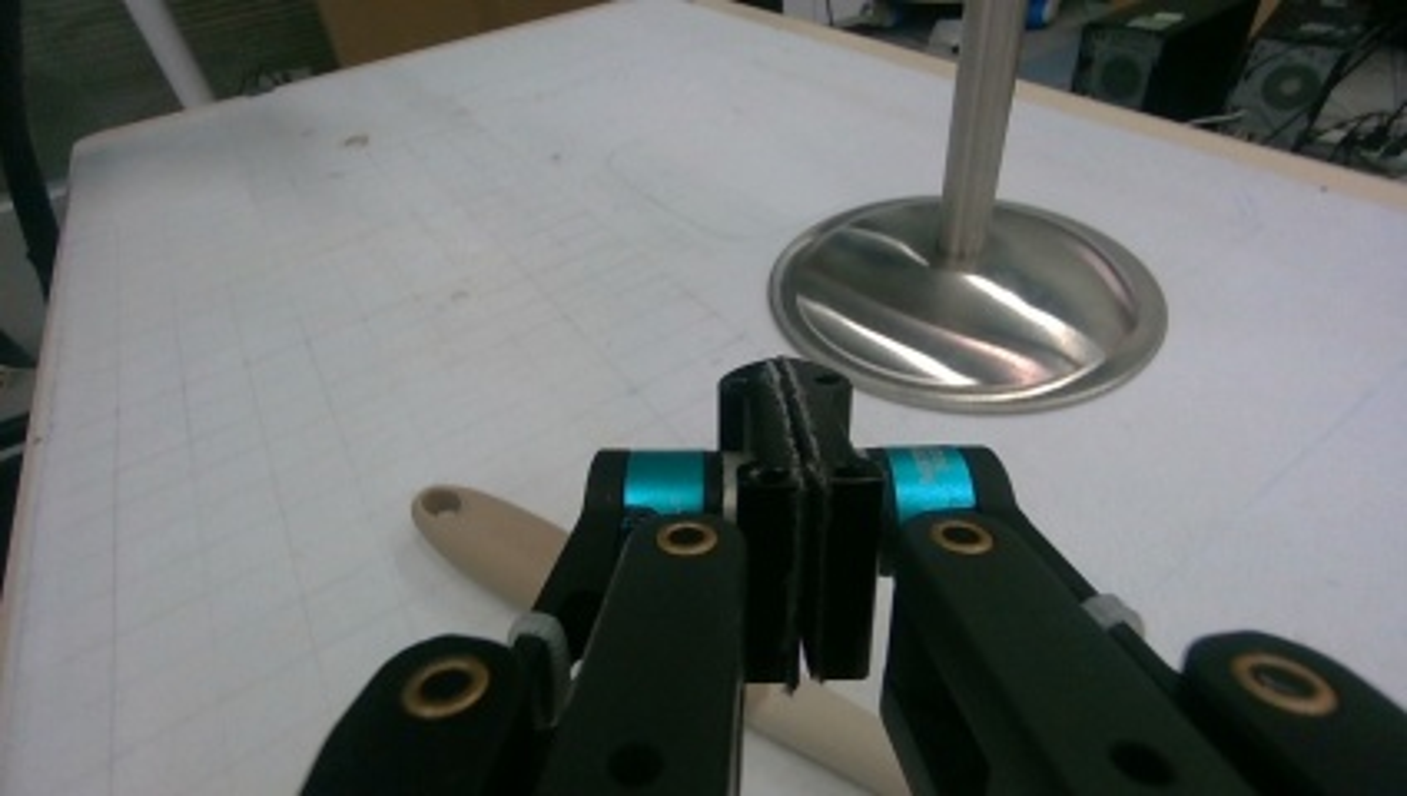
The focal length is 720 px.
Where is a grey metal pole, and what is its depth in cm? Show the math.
Pixel: (970, 174)
Edges: (949, 129), (1002, 137)
Span in pixels = sqrt((1002 - 949)^2 + (137 - 129)^2) = 54 px
True span: about 1.7 cm
Depth = focal length * true span / span in pixels = 720 * 1.7 / 54 = 22.7 cm
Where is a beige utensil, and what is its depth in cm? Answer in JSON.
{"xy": [496, 538], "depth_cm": 19.3}
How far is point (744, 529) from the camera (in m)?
0.076
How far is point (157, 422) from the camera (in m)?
0.271
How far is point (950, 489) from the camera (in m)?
0.077
